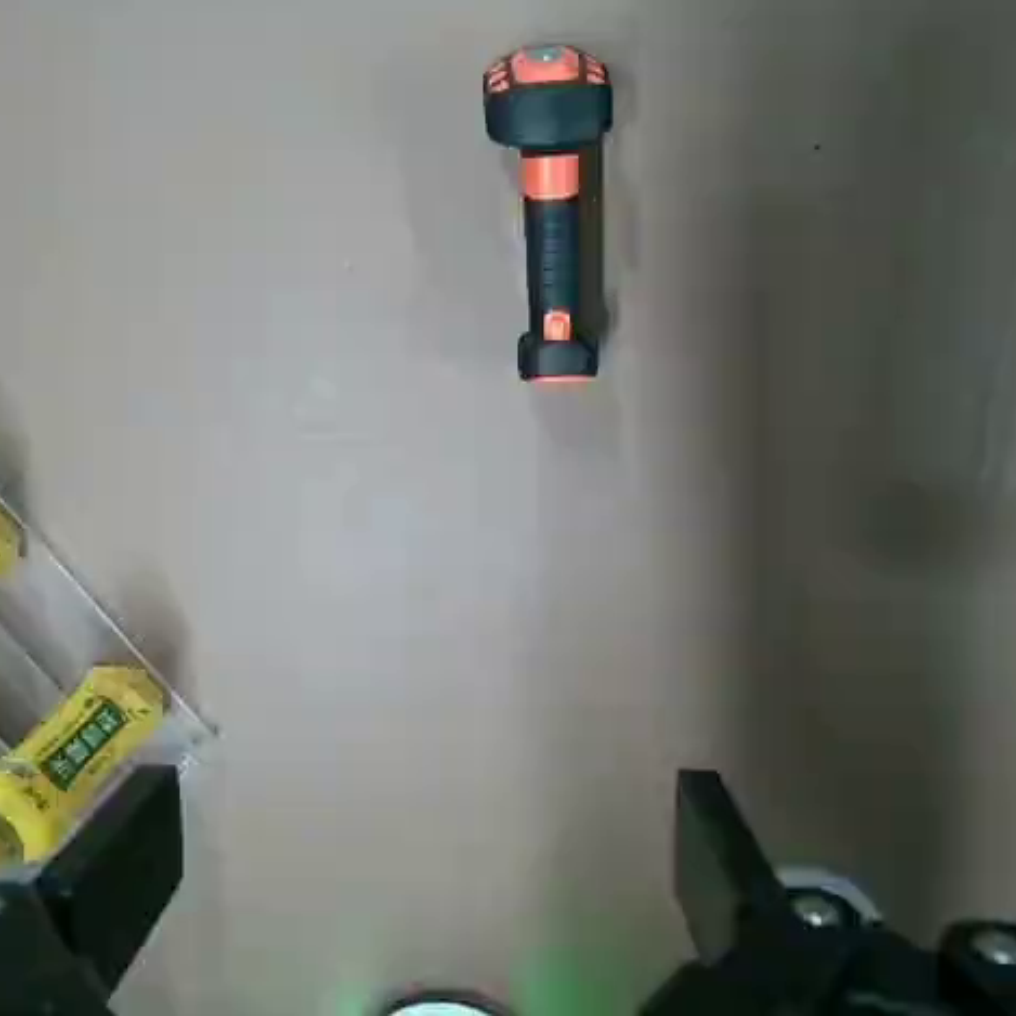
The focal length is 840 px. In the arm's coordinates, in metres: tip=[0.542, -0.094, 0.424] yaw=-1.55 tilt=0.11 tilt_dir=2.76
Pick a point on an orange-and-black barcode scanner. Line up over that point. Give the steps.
Orange-and-black barcode scanner: at (549, 100)
Spot straight below the gripper: (504, 440)
Error right in the image: about 0.026 m
Error up in the image: about 0.195 m
Image right, in the arm's axes = (cos(yaw), sin(yaw)) = (cos(-1.55), sin(-1.55)) = (0.021, -1.000)
Image up, in the arm's axes = (-sin(yaw), cos(yaw)) = (1.000, 0.021)
Move = error right * image right + error up * image up = 0.026 * (0.021, -1.000) + 0.195 * (1.000, 0.021) = (0.196, -0.022) m
Target = tip + move = (0.542, -0.094) + (0.196, -0.022) = (0.738, -0.116) m
Length of the move = sqrt(0.196^2 + (-0.022)^2) = 0.197 m
Lined up already (within 0.02 m)? 0.197 >= 0.02, so no
